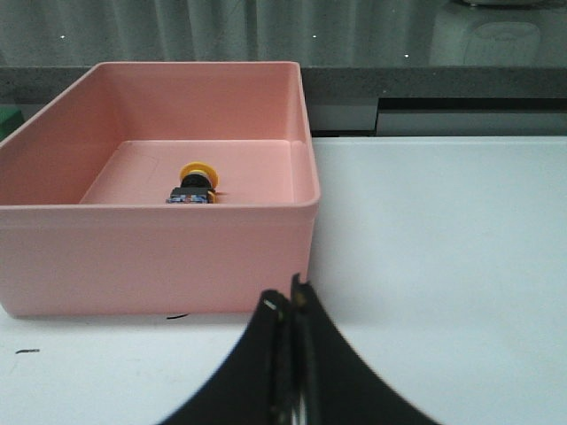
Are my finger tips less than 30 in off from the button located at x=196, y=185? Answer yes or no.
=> Yes.
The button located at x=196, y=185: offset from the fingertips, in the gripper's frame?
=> Left by 3.4 in, then down by 2.5 in, then forward by 11.9 in.
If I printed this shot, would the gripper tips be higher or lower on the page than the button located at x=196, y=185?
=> Lower.
